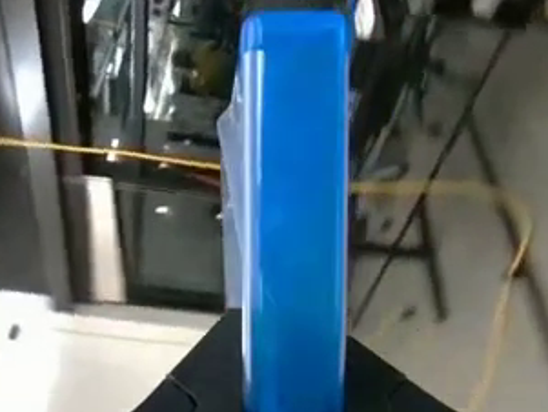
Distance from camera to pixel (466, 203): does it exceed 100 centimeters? yes
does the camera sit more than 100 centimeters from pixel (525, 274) yes
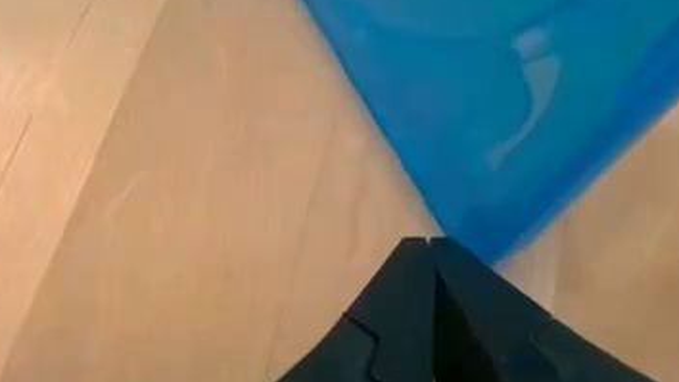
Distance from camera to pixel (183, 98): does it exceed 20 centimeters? no
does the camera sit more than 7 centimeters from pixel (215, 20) yes
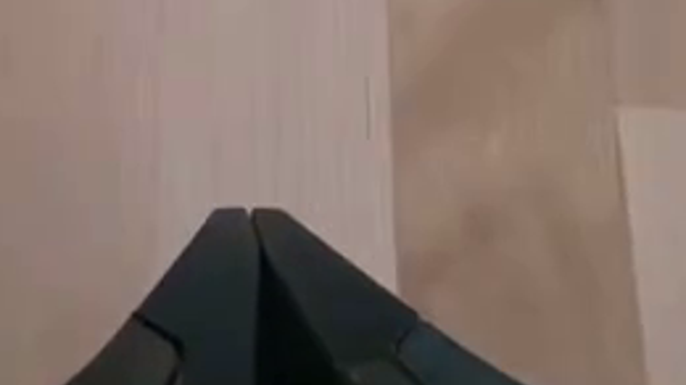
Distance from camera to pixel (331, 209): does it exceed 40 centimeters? no
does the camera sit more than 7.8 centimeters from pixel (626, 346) yes
